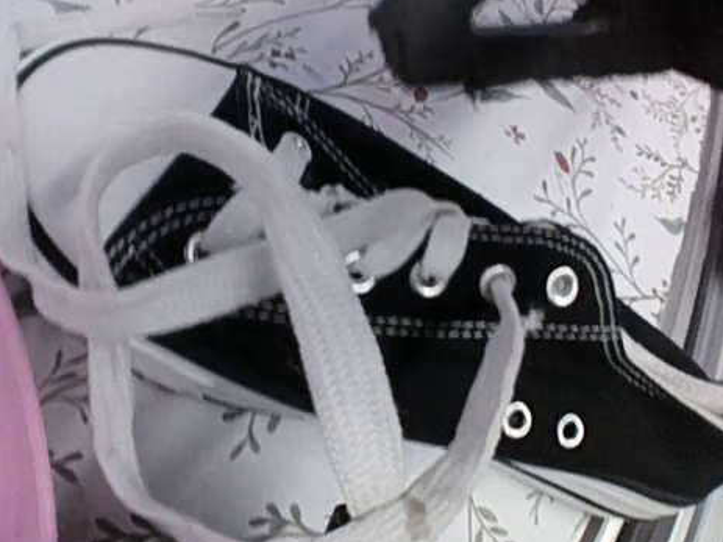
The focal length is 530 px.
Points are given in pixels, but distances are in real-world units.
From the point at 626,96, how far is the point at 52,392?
11.90 inches

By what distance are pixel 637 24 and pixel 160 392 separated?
5.70 inches

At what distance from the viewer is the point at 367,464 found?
67mm

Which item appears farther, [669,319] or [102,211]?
[669,319]

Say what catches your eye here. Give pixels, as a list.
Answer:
- laces (327,356)

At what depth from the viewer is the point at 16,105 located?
0.10m

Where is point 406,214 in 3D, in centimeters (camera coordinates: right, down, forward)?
(1.0, -1.3, 11.9)

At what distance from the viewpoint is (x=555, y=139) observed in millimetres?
222

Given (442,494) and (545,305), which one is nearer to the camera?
(442,494)

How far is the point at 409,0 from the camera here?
0.235 feet

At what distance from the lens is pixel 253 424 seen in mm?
134

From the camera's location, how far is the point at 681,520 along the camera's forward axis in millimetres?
172

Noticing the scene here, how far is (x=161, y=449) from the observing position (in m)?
0.12

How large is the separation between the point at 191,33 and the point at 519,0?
0.19 m

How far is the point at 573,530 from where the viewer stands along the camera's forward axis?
0.508ft

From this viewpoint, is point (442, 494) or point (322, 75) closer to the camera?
point (442, 494)

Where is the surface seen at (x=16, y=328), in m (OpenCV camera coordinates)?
(-0.072, 0.012, 0.095)

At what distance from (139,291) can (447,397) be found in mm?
73
